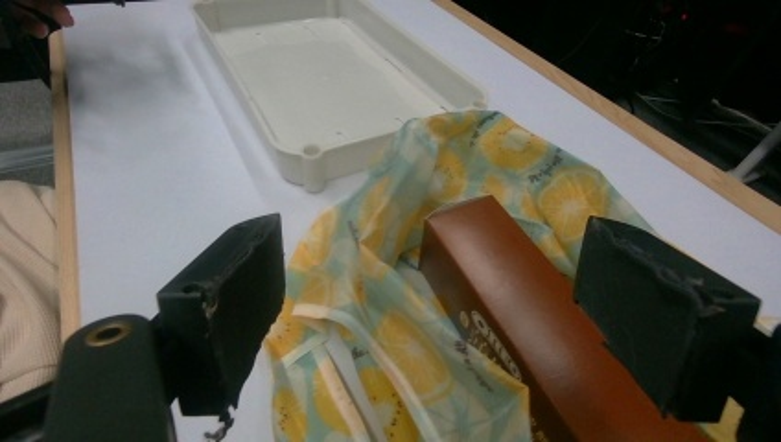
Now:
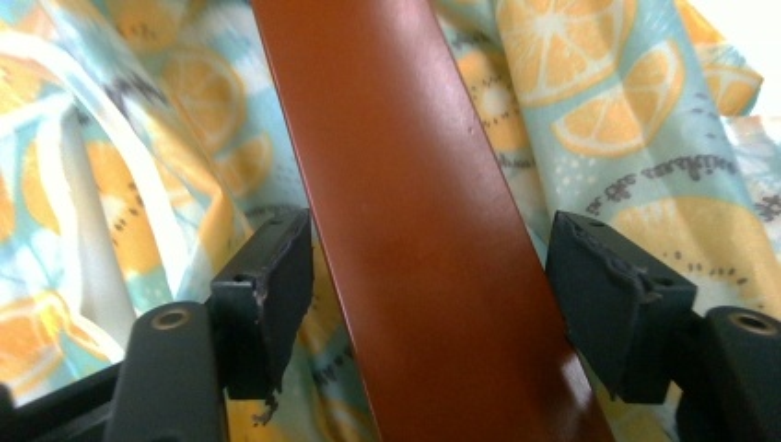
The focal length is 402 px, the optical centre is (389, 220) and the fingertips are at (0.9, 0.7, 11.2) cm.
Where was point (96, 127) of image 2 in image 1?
[368, 357]
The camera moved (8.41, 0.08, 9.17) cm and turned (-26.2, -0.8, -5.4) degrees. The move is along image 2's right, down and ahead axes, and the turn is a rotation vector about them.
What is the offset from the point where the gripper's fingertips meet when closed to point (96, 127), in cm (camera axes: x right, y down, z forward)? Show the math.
Match in image 1: (368, 357)
Lens distortion: small
With the camera's turn undone = (368, 357) rotated by (26.2, 0.8, 5.4) degrees = (371, 166)
Shift in x = 371 - 96 = 275 px
Pixels from centre = 371 - 389 = -18 px
Depth = (focal length * move right - pixels from centre * move ahead) / shift = (402 * 8.41 - (-18) * 9.17) / 275 = (3380.82 - (-165.06)) / 275 = 3545.88 / 275 = 12.9 cm
Right of the camera = (x - centre x) * depth / focal length = (96 - 389) * 12.9 / 402 = -9.4 cm
Down from the camera = (y - centre y) * depth / focal length = (127 - 220) * 12.9 / 402 = -3.0 cm
Offset = (right, down, depth) - fingertips = (-9.4, -3.0, 12.9) - (0.9, 0.7, 11.2) = (-10.3, -3.7, 1.7) cm
Is that point where the fingertips would close? no
